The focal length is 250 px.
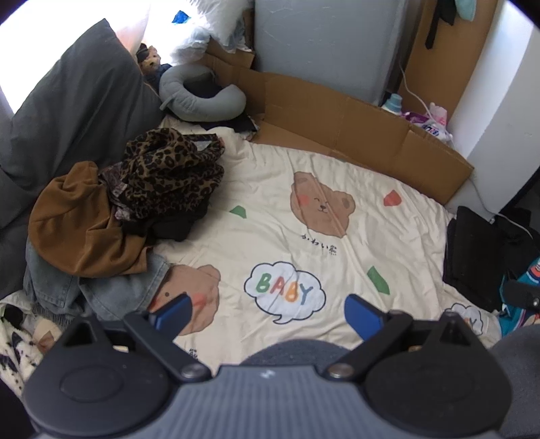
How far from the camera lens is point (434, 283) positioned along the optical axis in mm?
525

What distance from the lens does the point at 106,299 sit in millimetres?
435

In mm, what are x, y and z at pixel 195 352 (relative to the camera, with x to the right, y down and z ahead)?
(-148, 234, 450)

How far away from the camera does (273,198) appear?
647 mm

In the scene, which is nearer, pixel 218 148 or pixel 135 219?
pixel 135 219

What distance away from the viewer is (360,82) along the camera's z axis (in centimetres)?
61.2

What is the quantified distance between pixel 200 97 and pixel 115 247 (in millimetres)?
504

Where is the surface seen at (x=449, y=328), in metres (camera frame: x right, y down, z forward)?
(0.069, 0.036, 0.074)

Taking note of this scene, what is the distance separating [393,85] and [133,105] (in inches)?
32.83

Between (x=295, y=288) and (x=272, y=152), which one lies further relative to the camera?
(x=272, y=152)

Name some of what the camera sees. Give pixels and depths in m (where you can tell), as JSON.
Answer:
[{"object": "cream bear quilt", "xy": [337, 188], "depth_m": 0.676}, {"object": "dark pillow", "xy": [67, 111]}, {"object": "grey panel", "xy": [320, 44], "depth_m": 0.562}]

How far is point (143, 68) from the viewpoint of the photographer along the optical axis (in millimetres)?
594

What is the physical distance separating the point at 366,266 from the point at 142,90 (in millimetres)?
781

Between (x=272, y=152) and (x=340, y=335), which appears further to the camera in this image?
(x=272, y=152)

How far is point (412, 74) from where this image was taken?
0.662m

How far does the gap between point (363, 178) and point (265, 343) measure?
21.03 inches

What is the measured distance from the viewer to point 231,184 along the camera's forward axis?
663 mm

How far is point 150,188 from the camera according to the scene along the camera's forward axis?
1.538 feet
